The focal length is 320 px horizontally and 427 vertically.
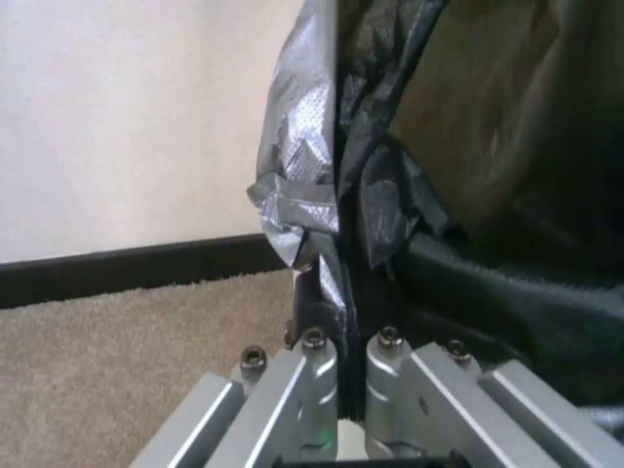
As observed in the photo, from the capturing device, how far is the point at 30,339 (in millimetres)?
376

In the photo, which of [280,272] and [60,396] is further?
[280,272]

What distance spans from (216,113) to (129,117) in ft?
0.310

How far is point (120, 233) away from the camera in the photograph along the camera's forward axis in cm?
40.9

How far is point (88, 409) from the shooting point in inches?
12.97

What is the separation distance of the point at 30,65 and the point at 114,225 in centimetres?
15.3

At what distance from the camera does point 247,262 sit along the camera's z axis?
1.529 ft

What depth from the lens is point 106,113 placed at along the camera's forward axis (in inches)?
13.44

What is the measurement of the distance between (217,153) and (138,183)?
0.328 feet

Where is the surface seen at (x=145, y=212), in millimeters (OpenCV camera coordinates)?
(-212, -24, 405)

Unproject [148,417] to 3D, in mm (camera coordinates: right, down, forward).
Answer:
(-170, 142, 329)

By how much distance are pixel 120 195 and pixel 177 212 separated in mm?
67

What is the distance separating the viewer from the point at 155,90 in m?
0.345

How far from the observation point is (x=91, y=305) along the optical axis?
412 mm

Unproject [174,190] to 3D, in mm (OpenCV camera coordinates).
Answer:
(-174, -44, 402)

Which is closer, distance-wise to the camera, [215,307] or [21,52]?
[21,52]

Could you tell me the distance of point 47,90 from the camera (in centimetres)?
31.6

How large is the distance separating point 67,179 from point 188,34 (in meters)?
0.190

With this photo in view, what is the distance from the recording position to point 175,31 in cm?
32.6

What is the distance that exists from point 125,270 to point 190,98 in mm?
200
